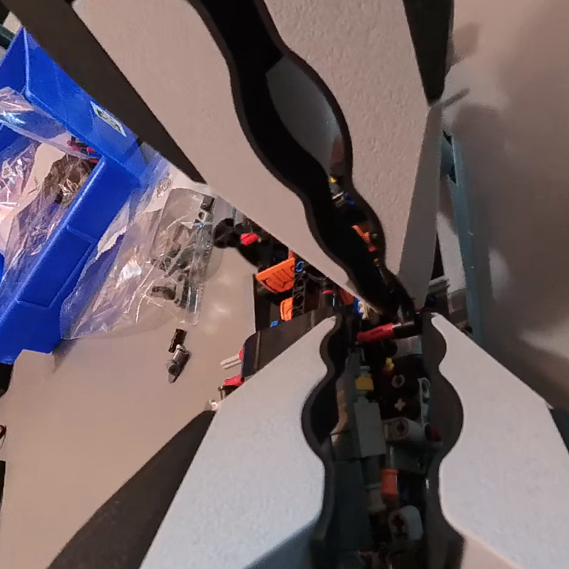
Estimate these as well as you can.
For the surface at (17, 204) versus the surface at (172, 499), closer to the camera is the surface at (172, 499).
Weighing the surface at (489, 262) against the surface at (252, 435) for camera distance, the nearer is the surface at (252, 435).
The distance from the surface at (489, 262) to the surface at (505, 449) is eleven centimetres.
